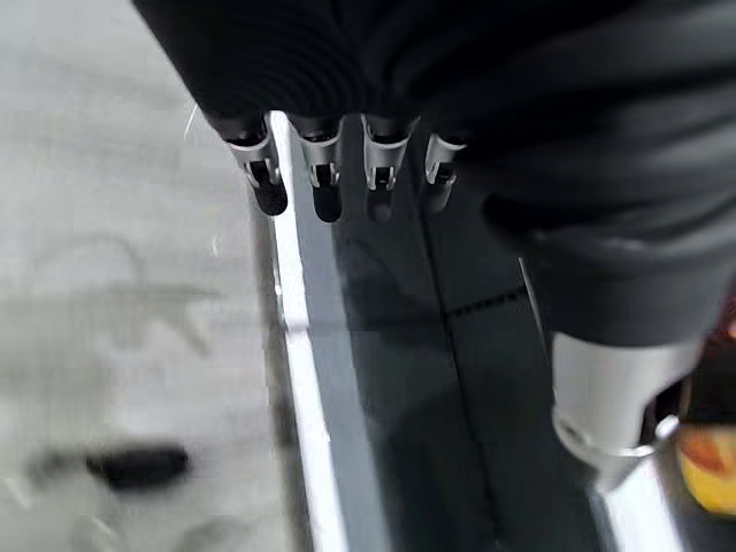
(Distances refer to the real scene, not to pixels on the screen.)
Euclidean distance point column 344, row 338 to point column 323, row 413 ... 13.4 centimetres
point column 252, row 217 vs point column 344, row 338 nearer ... point column 344, row 338
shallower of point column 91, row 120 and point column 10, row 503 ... point column 10, row 503
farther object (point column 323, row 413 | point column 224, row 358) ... point column 224, row 358
